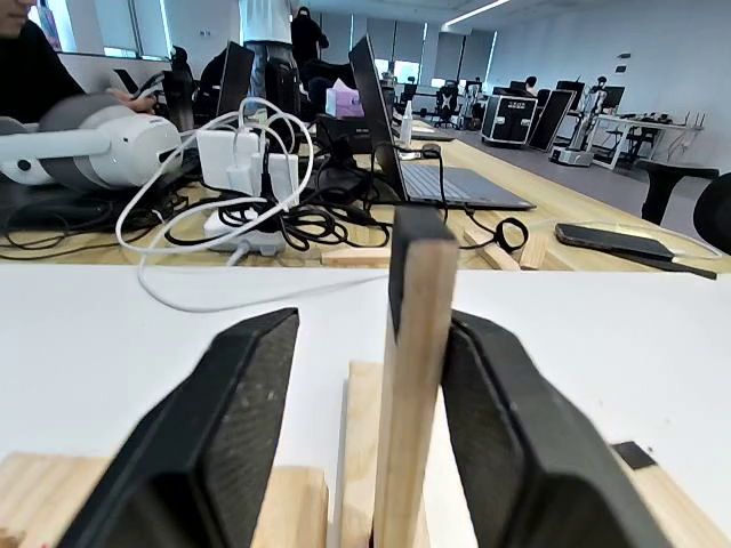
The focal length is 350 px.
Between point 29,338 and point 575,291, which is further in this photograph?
point 575,291

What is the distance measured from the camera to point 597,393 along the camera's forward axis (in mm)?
236

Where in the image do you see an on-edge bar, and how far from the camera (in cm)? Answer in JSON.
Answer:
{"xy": [417, 378], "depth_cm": 8.2}

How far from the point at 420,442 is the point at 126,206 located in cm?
47.6

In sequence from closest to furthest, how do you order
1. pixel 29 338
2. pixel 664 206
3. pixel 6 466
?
1. pixel 6 466
2. pixel 29 338
3. pixel 664 206

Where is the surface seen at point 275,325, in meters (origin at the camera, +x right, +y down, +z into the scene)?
(-0.022, 0.008, 0.084)

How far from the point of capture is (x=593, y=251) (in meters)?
0.49

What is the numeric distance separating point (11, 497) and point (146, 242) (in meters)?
0.32

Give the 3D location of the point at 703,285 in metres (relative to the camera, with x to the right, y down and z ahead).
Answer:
(0.387, -0.010, 0.394)

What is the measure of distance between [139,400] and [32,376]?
0.242ft

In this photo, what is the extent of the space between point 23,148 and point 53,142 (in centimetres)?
4.1

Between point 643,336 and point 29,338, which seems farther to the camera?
point 643,336

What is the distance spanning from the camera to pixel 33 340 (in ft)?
0.78

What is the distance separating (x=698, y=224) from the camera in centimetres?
107.8

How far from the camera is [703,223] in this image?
3.476 ft

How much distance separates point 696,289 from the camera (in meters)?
0.39

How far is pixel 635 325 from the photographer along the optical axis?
312mm

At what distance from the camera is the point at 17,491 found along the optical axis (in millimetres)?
132
